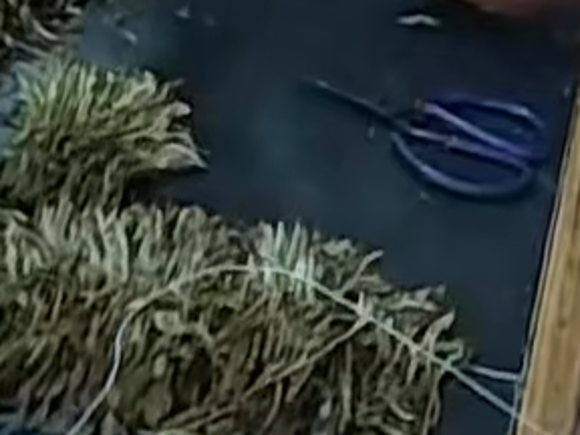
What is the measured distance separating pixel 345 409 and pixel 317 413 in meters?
0.013

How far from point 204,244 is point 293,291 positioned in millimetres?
53

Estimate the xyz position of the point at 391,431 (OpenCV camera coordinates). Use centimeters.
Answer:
(4.2, 9.0, 54.1)

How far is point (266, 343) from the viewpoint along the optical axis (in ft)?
1.807

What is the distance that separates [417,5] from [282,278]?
31.9 centimetres

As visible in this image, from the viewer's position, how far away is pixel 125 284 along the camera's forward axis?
1.914 ft

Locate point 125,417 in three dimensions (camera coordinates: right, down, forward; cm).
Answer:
(-6.9, 8.4, 53.7)

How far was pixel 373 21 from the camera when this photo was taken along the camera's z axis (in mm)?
853

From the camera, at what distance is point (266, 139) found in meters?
0.676

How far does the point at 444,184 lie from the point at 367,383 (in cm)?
16.9

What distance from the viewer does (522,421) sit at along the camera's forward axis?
0.554 metres

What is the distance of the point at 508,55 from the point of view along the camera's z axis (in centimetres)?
84.6

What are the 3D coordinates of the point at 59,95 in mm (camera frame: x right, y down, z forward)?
(-129, -68, 699)

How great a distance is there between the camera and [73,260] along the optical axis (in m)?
0.584

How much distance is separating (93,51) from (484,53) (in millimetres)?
258

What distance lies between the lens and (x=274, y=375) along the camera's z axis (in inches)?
21.33

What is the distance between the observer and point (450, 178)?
0.692m
